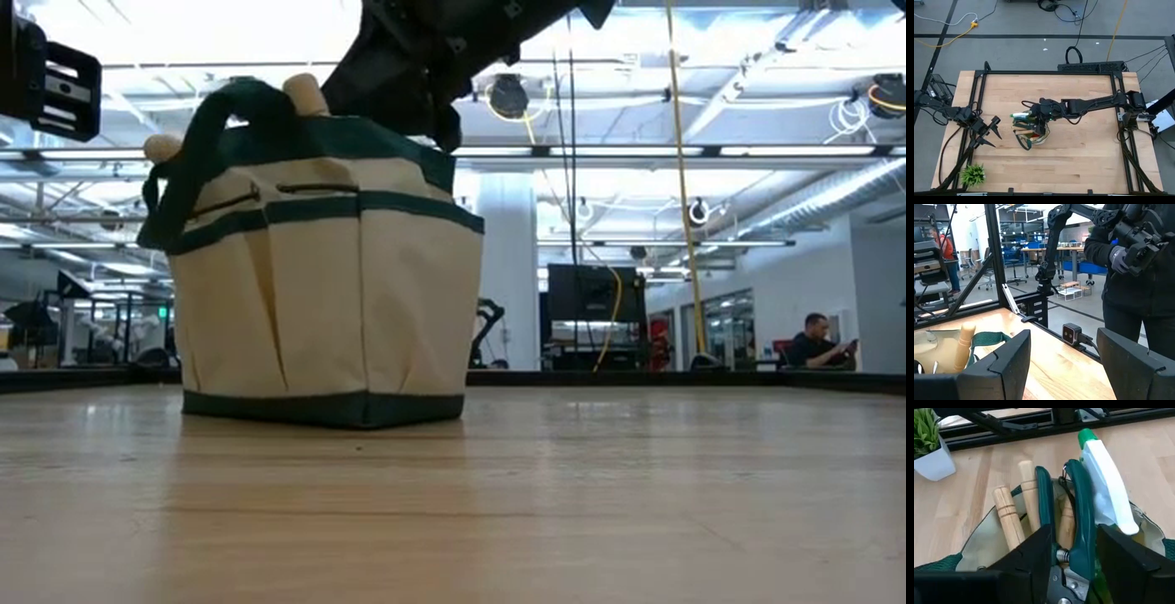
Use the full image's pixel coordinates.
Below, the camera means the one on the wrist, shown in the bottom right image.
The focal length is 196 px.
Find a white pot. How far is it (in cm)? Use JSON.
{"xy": [931, 464], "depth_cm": 37.1}
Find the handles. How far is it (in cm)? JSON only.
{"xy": [1085, 546], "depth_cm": 14.6}
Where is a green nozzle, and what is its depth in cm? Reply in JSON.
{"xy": [1086, 436], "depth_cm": 15.9}
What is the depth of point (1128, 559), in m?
0.07
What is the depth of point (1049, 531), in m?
0.10
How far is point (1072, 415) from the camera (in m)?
0.41
